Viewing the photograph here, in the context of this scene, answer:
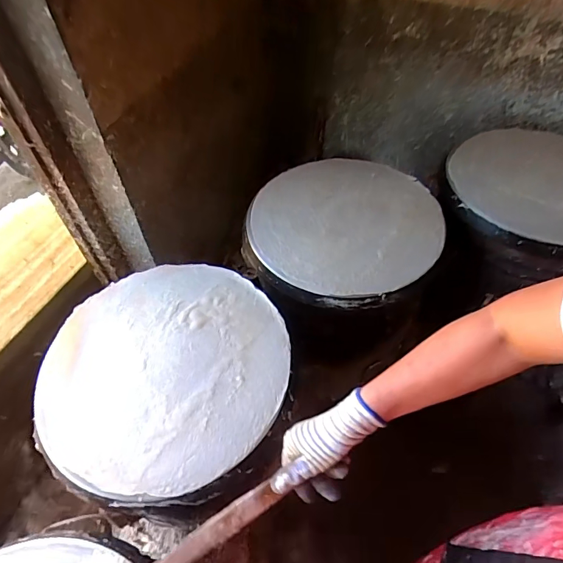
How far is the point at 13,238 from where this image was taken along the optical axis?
3.171 feet

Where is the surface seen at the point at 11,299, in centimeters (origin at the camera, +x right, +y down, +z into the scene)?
(-67.0, 4.4, 101.8)

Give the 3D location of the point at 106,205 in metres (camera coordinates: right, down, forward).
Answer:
(-0.393, -0.170, 0.920)

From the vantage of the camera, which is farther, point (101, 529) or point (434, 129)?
point (434, 129)

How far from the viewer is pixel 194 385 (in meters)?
0.595

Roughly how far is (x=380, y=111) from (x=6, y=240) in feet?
3.446

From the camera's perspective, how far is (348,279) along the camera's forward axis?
70.4 centimetres

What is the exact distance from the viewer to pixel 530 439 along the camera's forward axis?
3.869 ft

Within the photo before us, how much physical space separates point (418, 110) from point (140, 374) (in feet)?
3.372

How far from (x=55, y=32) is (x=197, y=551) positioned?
73.9cm

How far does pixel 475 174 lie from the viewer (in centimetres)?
87.8

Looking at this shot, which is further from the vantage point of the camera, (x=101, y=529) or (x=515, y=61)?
(x=515, y=61)

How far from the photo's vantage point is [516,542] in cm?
46.3

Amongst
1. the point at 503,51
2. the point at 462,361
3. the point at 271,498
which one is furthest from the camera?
the point at 503,51

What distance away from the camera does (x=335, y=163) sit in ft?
2.912

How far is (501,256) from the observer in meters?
0.804

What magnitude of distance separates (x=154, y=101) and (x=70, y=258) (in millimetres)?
501

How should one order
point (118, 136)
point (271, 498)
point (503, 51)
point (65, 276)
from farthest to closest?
point (65, 276)
point (503, 51)
point (118, 136)
point (271, 498)

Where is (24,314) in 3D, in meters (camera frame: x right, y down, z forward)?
(-0.669, 0.087, 1.070)

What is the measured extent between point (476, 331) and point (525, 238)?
44.1cm

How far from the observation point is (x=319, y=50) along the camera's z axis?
3.512ft

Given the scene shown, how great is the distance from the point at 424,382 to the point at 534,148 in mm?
746

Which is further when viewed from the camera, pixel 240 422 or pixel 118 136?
pixel 118 136
